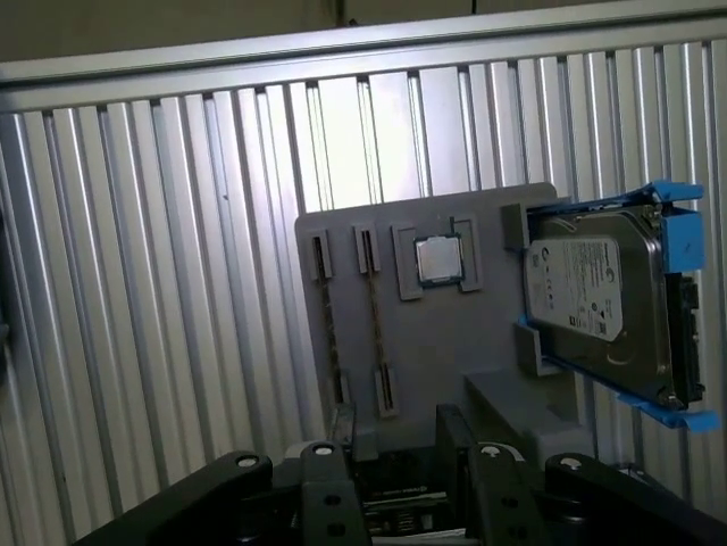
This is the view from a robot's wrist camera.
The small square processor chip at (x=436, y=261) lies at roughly 33.5 cm from the camera.
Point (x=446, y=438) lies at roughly 13.2 cm from the camera.
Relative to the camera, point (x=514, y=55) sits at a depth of 34.4 cm.
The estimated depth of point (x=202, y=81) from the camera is 33.4 cm.
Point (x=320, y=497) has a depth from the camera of 9.0 cm.
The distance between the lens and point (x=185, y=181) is 34.1 cm.
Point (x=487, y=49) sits 34.2 cm from the camera.
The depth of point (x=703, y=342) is 36.9 cm.
